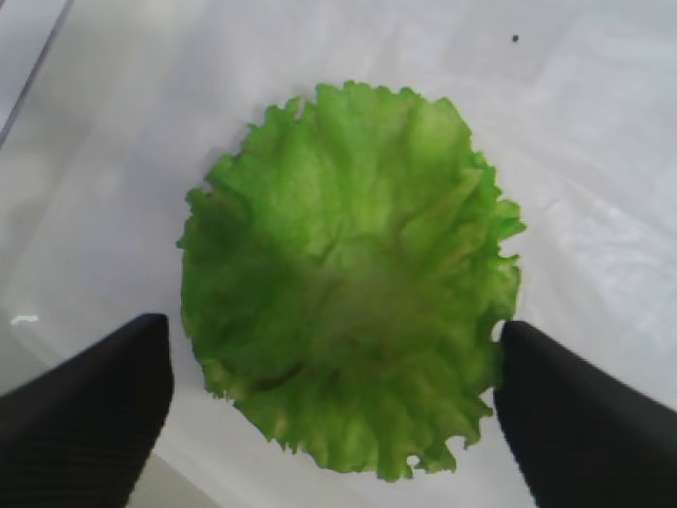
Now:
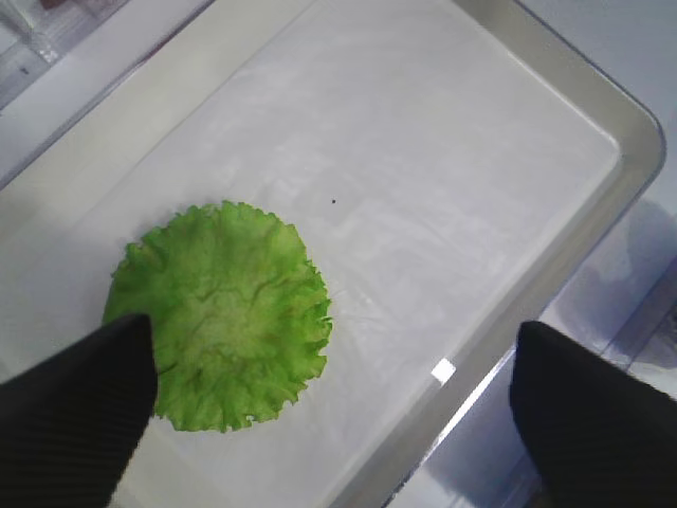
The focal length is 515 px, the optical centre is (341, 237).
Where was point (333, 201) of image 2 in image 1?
[515, 38]
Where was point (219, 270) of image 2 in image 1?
[335, 208]
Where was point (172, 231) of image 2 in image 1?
[249, 157]
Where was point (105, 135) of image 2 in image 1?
[121, 22]
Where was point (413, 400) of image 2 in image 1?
out of view
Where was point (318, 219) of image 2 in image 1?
[491, 80]
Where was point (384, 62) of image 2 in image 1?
out of view
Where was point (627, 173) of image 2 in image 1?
out of view
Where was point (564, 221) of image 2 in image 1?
out of view
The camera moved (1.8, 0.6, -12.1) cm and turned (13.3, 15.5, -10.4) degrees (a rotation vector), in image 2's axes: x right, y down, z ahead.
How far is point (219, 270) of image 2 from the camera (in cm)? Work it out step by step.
In image 1: (335, 208)
Lens distortion: small
With the camera's turn undone = (335, 208) rotated by (-13.3, -15.5, 10.4) degrees = (185, 316)
Shift in y = 316 − 270 = 46 px
Pixels from centre = 316 − 237 = 79 px
Depth = (focal length × move down − pixels from centre × move ahead) ÷ shift = (515 × 0.6 − 79 × (-12.1)) ÷ 46 = (309 − (-955.9)) ÷ 46 = 1264.9 ÷ 46 = 27.5 cm
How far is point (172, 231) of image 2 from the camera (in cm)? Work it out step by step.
In image 1: (249, 157)
Lens distortion: small
With the camera's turn undone = (249, 157) rotated by (-13.3, -15.5, 10.4) degrees = (103, 246)
Shift in x = 103 − 172 = -69 px
Pixels from centre = 103 − 341 = -238 px
Depth = (focal length × move right − pixels from centre × move ahead) ÷ shift = (515 × 1.8 − (-238) × (-12.1)) ÷ (-69) = (927 − 2879.8) ÷ (-69) = -1952.8 ÷ (-69) = 28.3 cm
